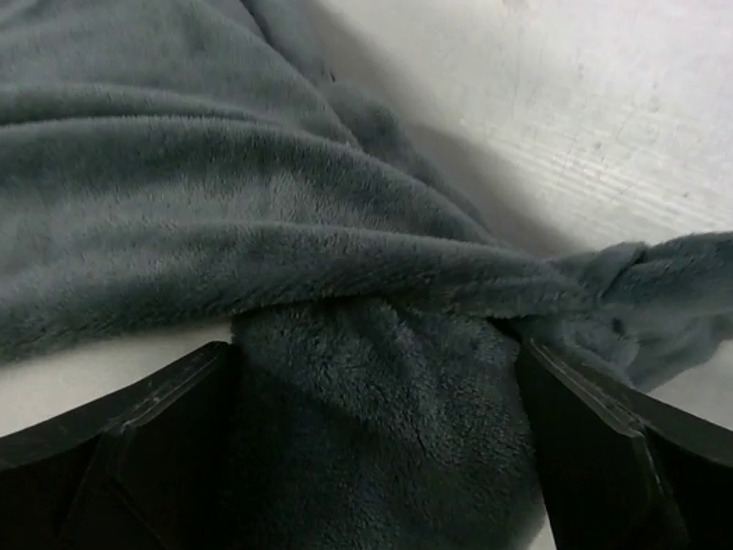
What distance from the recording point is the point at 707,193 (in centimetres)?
23.0

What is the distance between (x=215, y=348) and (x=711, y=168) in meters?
0.215

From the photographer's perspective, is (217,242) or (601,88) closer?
(217,242)

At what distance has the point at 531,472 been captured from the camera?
0.422 feet

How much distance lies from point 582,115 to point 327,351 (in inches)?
7.63

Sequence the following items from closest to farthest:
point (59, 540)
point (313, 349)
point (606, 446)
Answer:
point (59, 540) → point (606, 446) → point (313, 349)

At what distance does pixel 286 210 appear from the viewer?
0.146m

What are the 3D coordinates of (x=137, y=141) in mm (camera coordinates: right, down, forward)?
(-62, -36, 150)

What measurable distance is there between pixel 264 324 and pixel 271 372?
0.038ft

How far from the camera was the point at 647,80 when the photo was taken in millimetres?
241

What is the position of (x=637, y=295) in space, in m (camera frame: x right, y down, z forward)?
(0.083, 0.006, 0.165)

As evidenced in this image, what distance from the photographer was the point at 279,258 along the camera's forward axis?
131 millimetres

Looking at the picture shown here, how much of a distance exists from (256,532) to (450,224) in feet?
0.308

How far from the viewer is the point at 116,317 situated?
0.133 m

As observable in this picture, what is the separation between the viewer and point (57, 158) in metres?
0.152

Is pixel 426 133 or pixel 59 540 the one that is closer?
pixel 59 540

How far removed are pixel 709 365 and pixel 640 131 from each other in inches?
4.22

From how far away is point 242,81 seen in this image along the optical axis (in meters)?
0.183

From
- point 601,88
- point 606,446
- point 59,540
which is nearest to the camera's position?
point 59,540

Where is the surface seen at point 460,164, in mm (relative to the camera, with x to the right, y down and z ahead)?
(51, -60, 297)

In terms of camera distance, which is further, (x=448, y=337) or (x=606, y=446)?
(x=448, y=337)

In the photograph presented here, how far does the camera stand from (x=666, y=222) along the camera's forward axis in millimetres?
239

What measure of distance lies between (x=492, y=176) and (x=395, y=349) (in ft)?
0.590
